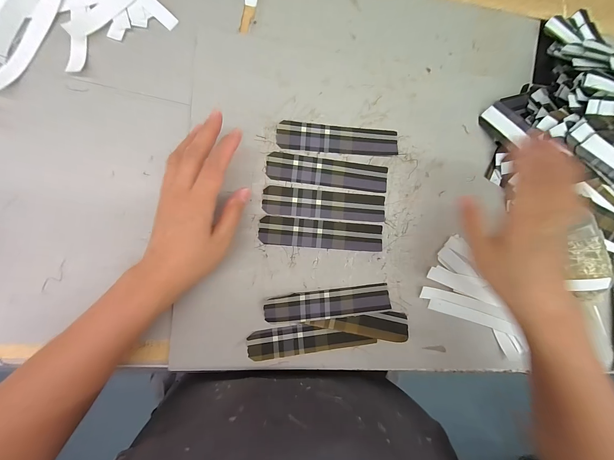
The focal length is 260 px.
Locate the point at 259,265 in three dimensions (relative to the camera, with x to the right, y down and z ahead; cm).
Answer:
(-5.3, 3.9, 28.4)

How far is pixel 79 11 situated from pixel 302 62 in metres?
0.228

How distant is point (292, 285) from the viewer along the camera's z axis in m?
0.289

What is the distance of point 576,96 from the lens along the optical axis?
0.285 meters

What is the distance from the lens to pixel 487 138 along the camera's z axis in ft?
1.056

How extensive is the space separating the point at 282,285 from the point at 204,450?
0.152 metres

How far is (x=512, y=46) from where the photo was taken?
0.334m

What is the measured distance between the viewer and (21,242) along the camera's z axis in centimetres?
25.3

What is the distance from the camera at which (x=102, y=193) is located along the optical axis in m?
0.265

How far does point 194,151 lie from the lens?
228 mm

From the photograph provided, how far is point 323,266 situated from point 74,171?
0.909ft

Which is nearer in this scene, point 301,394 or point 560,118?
point 301,394

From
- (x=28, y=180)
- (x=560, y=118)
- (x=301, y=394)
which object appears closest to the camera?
(x=301, y=394)

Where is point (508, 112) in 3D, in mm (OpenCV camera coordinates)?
(242, -141, 310)

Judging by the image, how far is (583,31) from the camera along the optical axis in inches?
13.19

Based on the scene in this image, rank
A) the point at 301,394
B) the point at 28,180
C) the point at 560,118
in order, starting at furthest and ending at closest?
1. the point at 560,118
2. the point at 28,180
3. the point at 301,394

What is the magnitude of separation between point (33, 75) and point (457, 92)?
46.7 cm

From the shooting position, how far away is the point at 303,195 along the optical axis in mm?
295

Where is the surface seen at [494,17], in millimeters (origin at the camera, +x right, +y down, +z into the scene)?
(241, -273, 332)

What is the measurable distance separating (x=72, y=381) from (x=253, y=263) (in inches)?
6.88

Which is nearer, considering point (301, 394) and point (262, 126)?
point (301, 394)

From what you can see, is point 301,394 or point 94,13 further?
point 94,13

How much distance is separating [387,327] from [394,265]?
7.1cm
